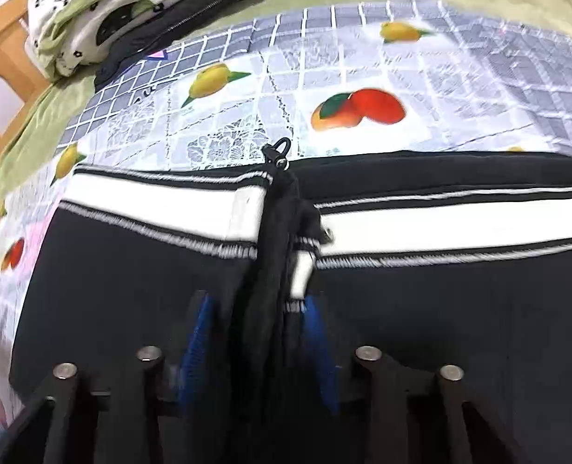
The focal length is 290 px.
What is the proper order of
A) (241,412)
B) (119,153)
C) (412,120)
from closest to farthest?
(241,412), (412,120), (119,153)

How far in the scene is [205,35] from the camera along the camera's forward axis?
388mm

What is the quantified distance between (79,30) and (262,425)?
0.728 meters

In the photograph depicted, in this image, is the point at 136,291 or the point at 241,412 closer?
the point at 241,412

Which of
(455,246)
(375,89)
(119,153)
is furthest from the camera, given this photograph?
(119,153)

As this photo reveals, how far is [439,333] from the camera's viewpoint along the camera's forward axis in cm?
13.9

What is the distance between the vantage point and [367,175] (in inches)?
7.42

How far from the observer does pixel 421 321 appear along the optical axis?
0.474 ft

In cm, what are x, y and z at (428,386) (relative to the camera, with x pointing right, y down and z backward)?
(4.2, 4.4, -6.7)

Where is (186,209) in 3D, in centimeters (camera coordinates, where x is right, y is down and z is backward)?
(-6.3, -1.4, -17.5)

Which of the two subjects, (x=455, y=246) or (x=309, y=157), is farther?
(x=309, y=157)

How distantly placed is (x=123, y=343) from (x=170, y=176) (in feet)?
0.397

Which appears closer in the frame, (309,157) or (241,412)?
(241,412)

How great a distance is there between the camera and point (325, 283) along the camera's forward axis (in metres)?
0.168

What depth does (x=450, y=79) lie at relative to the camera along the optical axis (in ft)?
0.740

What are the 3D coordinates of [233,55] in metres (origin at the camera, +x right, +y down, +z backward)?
(-0.067, -0.240, -0.334)

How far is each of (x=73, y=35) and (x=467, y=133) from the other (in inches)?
28.75

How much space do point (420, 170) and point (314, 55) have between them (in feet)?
0.639

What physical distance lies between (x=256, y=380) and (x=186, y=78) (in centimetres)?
35.2

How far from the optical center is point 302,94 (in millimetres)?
252

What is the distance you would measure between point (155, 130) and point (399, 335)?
1.016 ft

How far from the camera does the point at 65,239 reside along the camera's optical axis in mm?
200

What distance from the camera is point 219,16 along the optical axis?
17.10 inches
